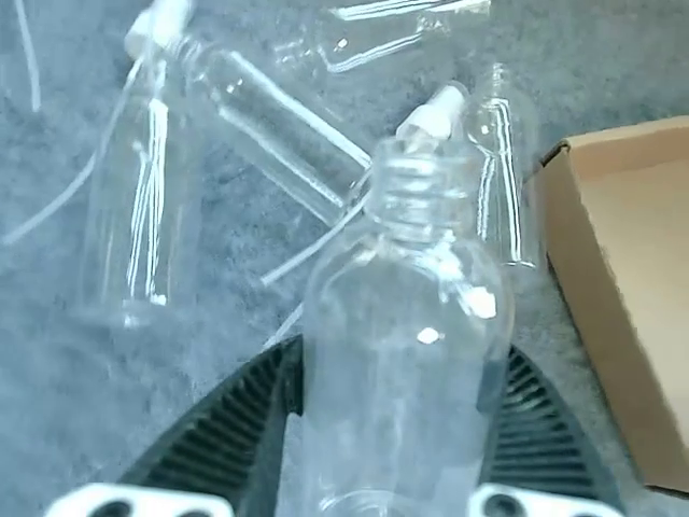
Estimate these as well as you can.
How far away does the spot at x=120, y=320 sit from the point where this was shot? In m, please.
0.202 metres.
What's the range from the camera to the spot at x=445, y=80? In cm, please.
27.1 centimetres.
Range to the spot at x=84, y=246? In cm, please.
21.0 centimetres.
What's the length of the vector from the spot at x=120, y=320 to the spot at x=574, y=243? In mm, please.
200 millimetres.
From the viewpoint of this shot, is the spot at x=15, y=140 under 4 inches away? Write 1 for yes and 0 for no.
0
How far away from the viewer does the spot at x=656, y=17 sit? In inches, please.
12.4 inches.
